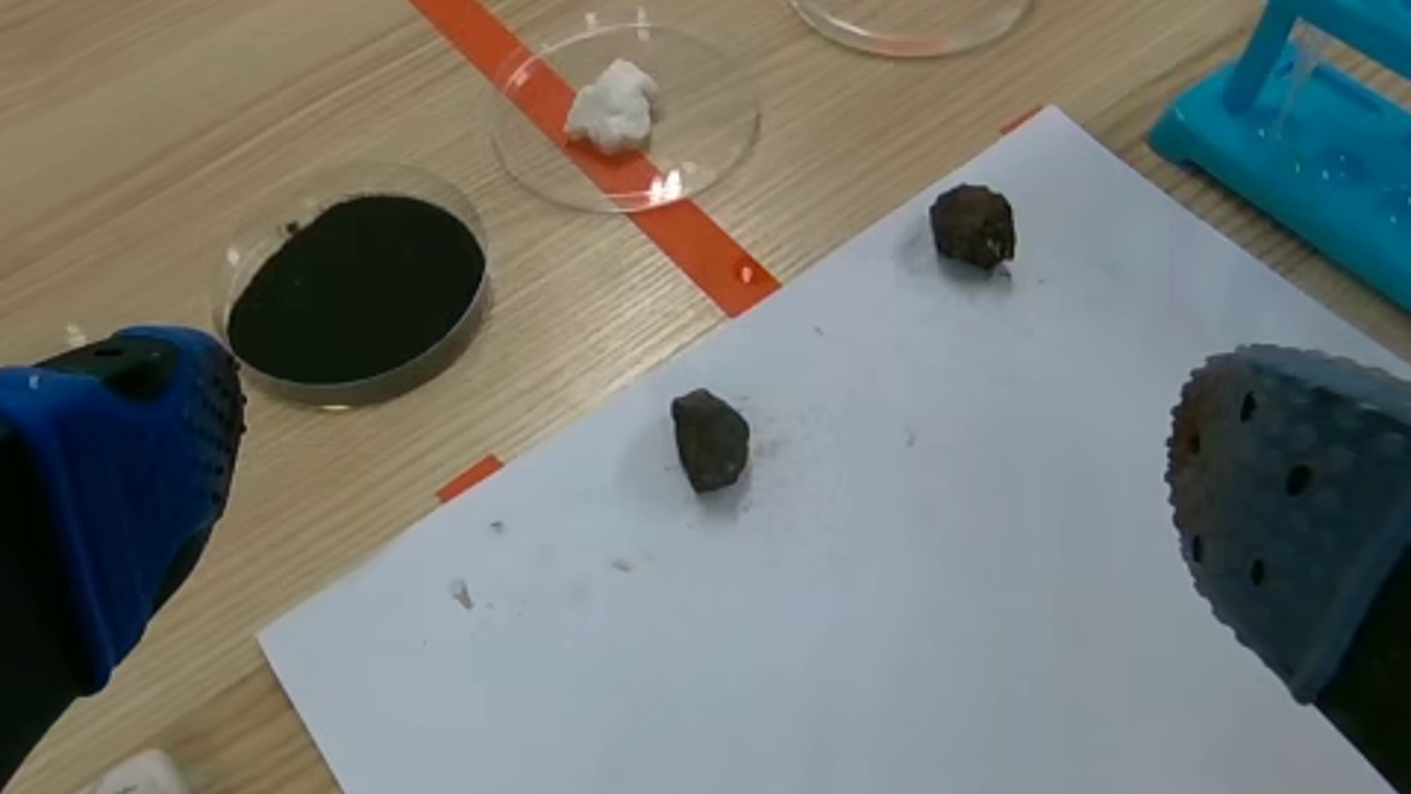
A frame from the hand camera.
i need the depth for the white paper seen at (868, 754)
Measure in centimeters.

Depth: 27.5cm.

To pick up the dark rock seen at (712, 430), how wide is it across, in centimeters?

roughly 2.0cm

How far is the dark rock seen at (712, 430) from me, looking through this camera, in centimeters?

Around 30.9cm.

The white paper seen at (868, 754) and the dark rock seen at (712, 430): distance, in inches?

The distance is about 3.5in.

